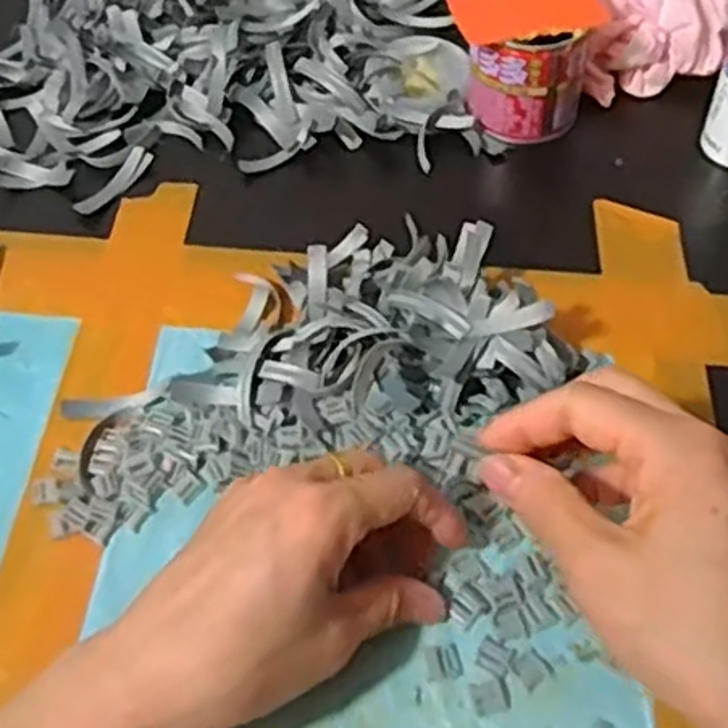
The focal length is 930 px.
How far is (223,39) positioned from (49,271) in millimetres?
182

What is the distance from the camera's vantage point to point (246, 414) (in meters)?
0.43

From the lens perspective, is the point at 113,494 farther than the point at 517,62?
No

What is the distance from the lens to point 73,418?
1.445ft

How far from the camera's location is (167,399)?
0.44m

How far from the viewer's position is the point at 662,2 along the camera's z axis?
523 millimetres

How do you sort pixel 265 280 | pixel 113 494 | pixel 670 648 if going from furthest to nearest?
pixel 265 280, pixel 113 494, pixel 670 648

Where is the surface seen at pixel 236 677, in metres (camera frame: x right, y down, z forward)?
(-0.042, 0.098, 0.317)

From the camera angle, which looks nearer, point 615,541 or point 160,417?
point 615,541

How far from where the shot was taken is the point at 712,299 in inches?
18.51

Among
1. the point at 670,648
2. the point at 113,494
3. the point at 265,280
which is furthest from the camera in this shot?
the point at 265,280

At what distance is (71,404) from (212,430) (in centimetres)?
7.1

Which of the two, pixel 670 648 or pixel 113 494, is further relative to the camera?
pixel 113 494

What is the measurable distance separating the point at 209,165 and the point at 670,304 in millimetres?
266

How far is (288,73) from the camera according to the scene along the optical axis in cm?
54.8

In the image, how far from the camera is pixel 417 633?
0.39m

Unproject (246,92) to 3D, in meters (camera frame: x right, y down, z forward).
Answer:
(-0.072, -0.167, 0.550)

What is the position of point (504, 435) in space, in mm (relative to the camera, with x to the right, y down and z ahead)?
(50, 23, 344)

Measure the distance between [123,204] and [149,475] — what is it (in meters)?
0.18

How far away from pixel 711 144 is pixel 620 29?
86 mm

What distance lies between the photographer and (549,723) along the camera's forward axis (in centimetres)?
36.9

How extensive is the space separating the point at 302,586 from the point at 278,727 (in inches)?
2.79

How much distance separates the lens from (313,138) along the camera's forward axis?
0.54 meters
